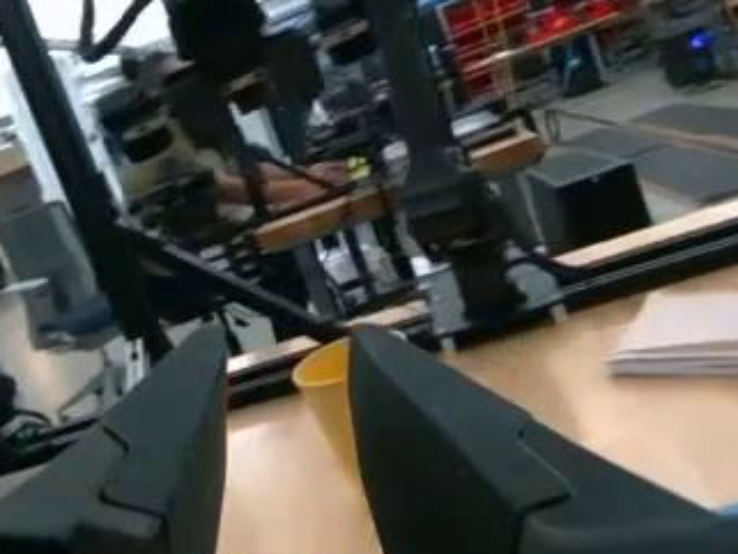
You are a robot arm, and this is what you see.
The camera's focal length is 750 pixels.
Operator: Of the point at column 136, row 479 and the point at column 564, row 166, is the latter farther from the camera?
Robot: yes
Operator: Straight-line distance, the point at column 378, row 8 to the point at column 564, row 166? Roughly is fine.
Robot: 214 cm
Operator: Depth reading at the point at column 378, row 8? Roughly is fine.
Robot: 71 cm
Operator: Which is farther out, the point at column 277, row 421 or the point at column 518, row 26?
Robot: the point at column 518, row 26
Operator: Can you tell me whether the point at column 592, row 33 or the point at column 127, row 263 is closer to the camera?
Robot: the point at column 127, row 263
Operator: What distance is there between the point at column 127, row 263 and the point at column 136, row 479? Roughly is fine.
Robot: 73 cm
